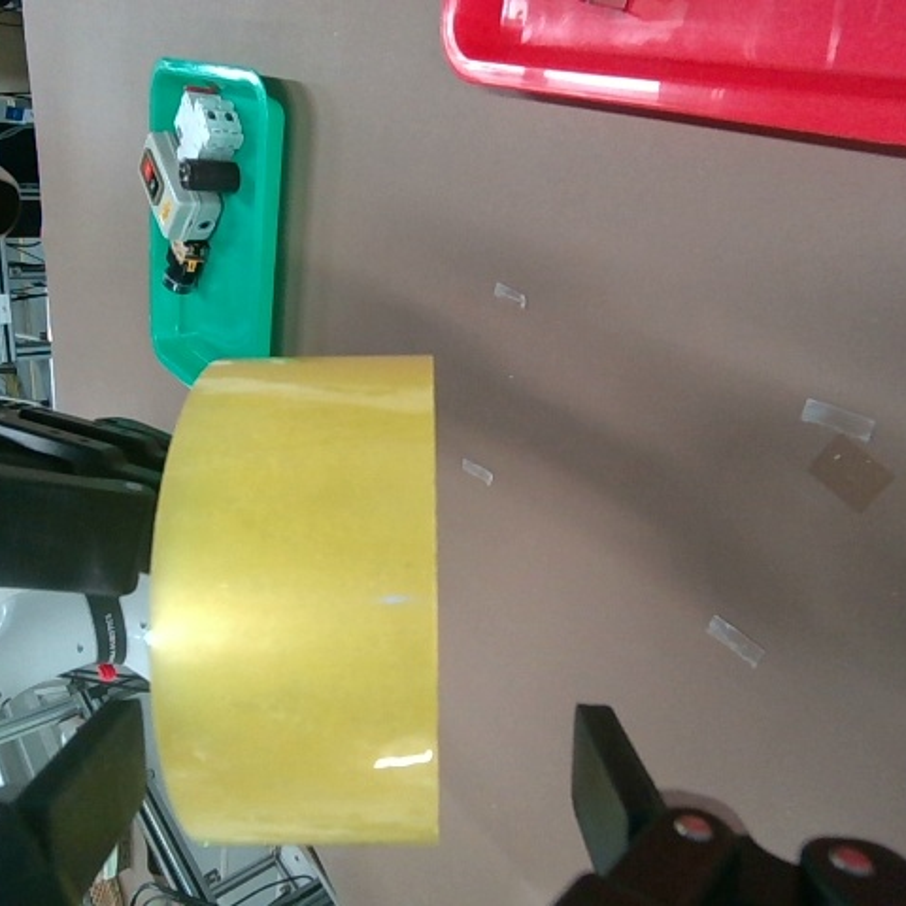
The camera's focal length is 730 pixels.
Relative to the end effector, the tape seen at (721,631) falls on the right.
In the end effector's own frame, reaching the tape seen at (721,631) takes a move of 18.0 cm to the right, 6.2 cm down and 22.4 cm forward.
